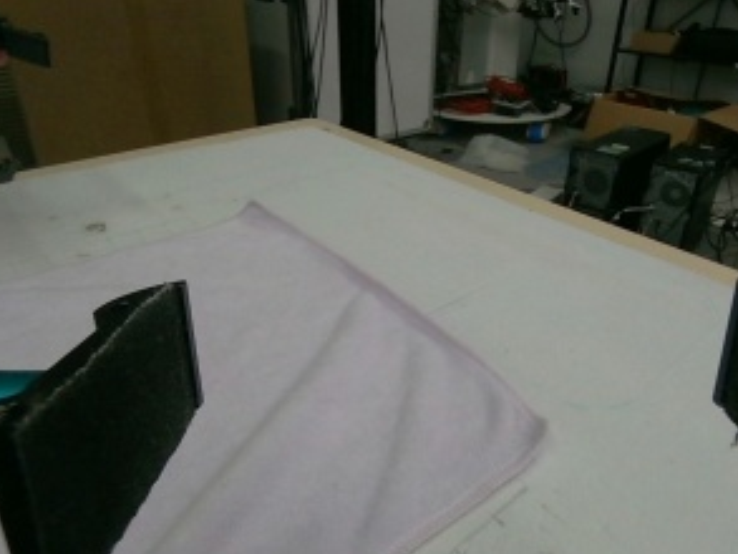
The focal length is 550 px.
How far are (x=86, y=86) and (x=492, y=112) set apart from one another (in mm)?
1923

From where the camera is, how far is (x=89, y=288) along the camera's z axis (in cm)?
40.5

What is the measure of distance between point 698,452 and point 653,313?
0.412 feet

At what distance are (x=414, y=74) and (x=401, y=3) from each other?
31.4 centimetres

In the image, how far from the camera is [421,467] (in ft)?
0.850

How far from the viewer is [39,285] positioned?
0.411 m

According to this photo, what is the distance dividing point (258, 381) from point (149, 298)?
24.2 cm

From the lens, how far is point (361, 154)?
2.236ft

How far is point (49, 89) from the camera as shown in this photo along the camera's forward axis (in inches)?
68.98

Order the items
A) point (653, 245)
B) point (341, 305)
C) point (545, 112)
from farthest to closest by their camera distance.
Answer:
point (545, 112) → point (653, 245) → point (341, 305)

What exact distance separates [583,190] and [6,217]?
62.58 inches

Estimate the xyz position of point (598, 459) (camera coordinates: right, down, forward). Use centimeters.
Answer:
(11.2, 8.9, 26.1)

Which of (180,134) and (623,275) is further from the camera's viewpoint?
(180,134)

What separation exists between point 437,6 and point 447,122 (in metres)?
0.595

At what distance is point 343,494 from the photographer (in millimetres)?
246

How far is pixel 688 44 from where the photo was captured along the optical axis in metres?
2.604

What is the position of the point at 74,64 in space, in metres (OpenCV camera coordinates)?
(-0.910, -0.660, 1.737)

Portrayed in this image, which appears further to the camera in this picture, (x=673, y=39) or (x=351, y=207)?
(x=673, y=39)

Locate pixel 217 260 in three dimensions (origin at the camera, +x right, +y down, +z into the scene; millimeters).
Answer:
(-119, -13, 441)

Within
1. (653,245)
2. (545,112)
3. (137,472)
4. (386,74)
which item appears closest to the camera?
(137,472)

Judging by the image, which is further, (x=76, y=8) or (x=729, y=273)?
(x=76, y=8)

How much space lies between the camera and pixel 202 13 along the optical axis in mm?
1813

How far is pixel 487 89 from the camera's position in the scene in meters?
2.964
